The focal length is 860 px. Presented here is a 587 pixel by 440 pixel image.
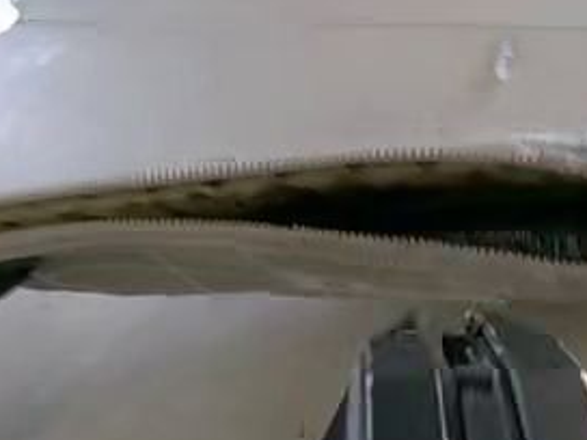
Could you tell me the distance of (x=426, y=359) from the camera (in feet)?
0.257

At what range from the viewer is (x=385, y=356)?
80 millimetres

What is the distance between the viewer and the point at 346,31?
0.377m

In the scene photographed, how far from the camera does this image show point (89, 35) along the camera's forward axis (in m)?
0.547

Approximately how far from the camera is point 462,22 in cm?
33.3

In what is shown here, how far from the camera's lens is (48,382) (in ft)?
0.976

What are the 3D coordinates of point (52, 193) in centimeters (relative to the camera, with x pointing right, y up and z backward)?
(-4.6, 0.5, -16.9)

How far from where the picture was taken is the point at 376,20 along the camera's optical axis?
0.370m

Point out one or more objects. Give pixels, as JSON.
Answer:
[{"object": "dark marker", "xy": [557, 234]}]

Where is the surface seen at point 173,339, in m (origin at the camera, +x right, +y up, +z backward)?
(-0.039, -0.039, -0.280)

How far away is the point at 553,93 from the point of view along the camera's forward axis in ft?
0.897

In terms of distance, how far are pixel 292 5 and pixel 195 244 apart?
0.286 meters

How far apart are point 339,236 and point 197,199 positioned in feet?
0.095

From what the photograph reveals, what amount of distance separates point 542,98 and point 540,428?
225mm
